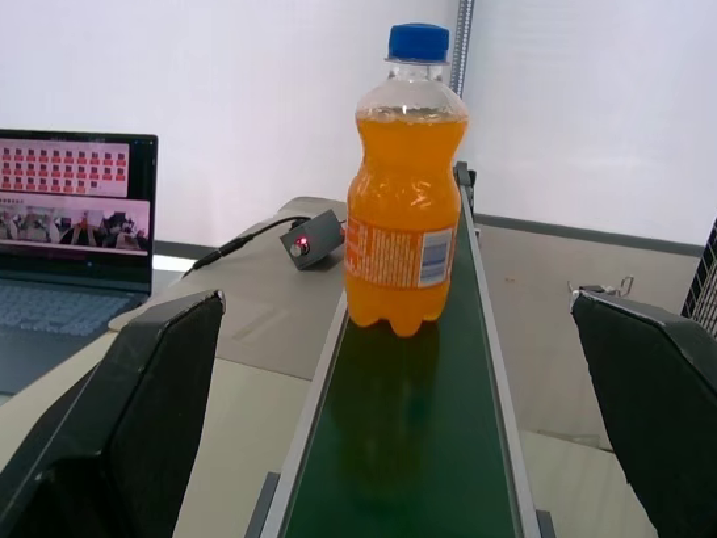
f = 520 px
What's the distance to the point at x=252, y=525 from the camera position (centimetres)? ~16.0 centimetres.
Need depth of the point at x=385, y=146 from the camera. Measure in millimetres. ~252 millimetres.
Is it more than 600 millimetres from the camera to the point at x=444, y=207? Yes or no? No.
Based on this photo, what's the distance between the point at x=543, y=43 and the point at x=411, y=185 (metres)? ~0.544 metres.
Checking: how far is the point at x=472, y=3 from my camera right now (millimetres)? ~676 millimetres.
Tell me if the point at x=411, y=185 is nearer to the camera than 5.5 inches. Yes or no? No.
